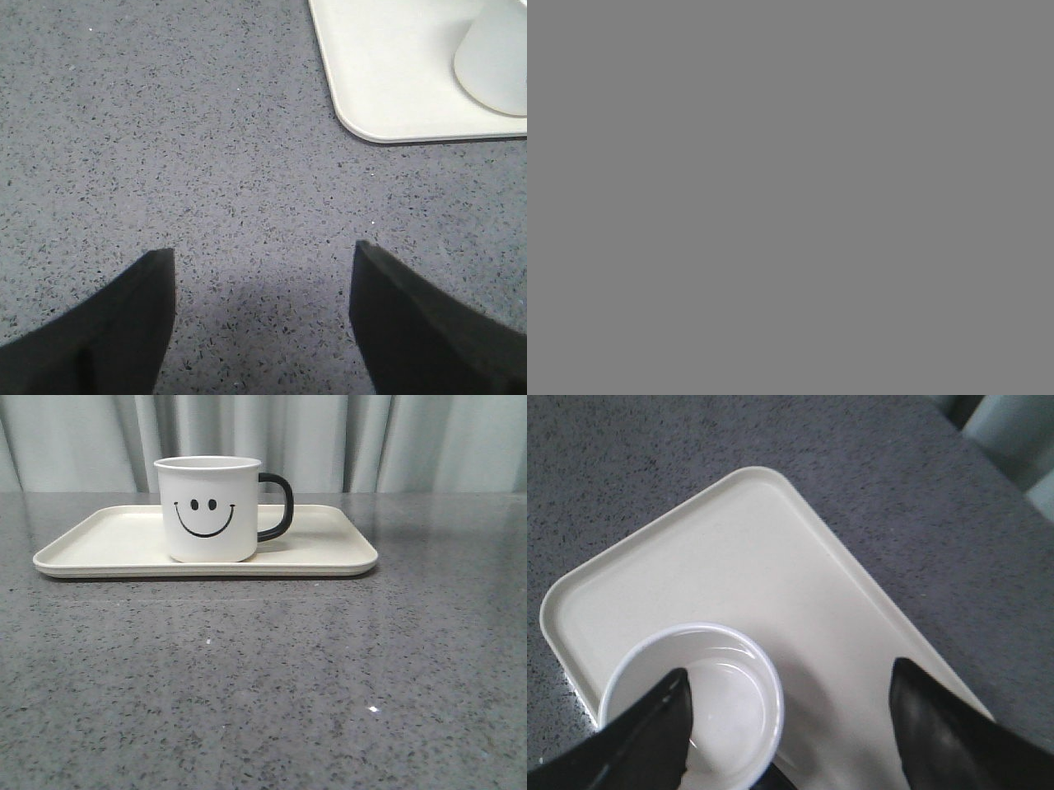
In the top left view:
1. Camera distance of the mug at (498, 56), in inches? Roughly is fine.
11 inches
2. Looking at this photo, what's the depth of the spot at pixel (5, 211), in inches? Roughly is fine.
10 inches
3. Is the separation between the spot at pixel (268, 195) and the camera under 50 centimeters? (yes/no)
Yes
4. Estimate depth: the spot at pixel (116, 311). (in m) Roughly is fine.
0.08 meters
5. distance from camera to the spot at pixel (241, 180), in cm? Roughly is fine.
28 centimeters
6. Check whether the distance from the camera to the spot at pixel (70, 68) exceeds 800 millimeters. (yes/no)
No
